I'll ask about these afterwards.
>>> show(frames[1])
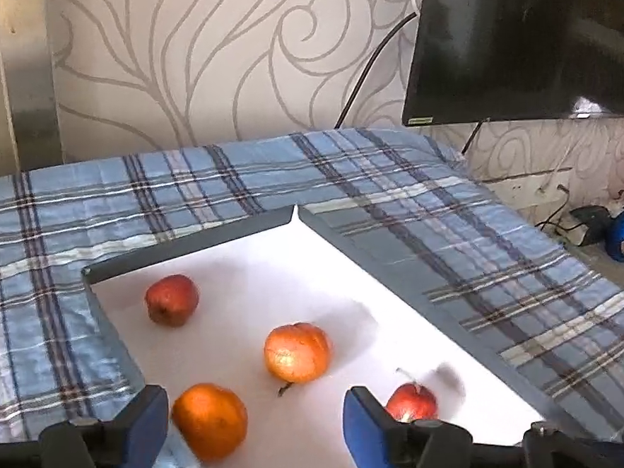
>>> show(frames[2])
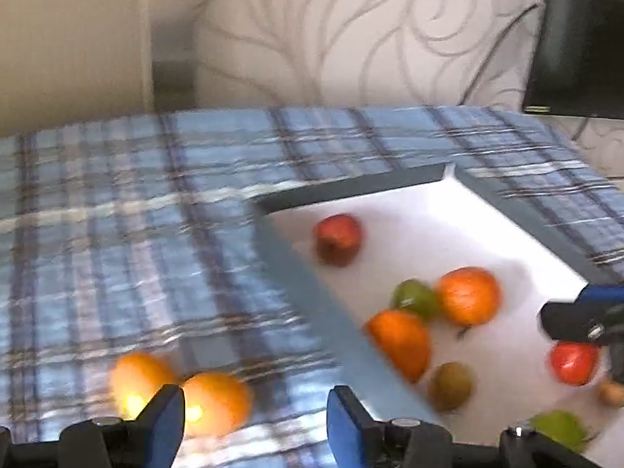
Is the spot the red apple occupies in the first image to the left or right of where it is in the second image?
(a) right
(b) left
b
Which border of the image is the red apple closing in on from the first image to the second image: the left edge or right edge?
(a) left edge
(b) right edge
b
